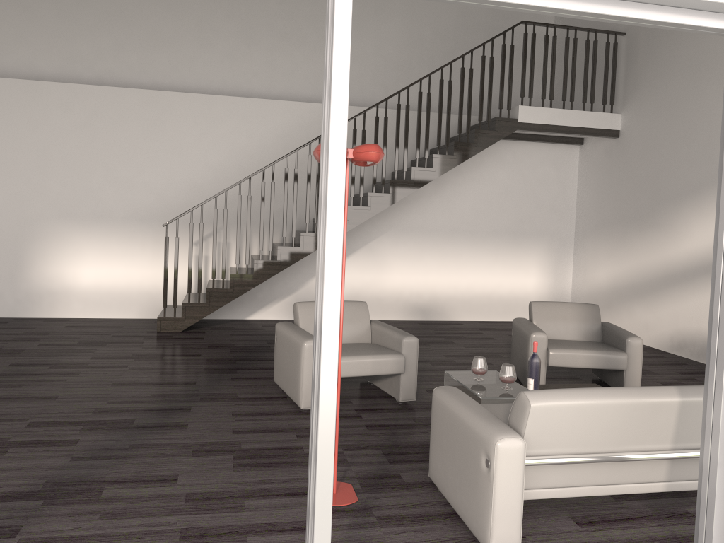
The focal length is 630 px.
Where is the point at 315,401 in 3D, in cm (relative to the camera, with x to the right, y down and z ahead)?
(-15, 50, 202)

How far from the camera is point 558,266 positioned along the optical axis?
374 inches

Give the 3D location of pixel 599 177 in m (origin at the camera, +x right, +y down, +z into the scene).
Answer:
(3.39, -0.99, 8.95)

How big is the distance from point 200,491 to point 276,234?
5.60 meters

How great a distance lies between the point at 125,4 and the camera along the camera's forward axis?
8975 mm

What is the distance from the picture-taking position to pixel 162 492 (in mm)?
3170

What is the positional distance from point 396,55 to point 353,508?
8.03m

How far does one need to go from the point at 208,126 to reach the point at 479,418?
6517 mm

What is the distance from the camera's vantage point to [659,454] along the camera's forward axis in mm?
2829

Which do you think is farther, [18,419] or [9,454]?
[18,419]

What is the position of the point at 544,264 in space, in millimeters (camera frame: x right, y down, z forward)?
(2750, 265, 9464)

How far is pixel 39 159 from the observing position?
26.0 ft

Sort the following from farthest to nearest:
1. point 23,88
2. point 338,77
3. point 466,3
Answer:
point 23,88 → point 466,3 → point 338,77

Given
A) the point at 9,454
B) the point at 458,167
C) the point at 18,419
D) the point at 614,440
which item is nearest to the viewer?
the point at 614,440

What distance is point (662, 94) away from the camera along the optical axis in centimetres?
770

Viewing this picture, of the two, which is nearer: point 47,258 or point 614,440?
point 614,440

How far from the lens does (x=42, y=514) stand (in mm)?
2892

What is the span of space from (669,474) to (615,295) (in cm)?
593

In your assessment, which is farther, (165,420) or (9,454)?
(165,420)

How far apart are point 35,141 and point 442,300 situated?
19.1 feet

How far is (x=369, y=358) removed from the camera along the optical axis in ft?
15.2

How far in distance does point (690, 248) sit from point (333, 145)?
6.49 metres

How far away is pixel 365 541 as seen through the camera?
276cm
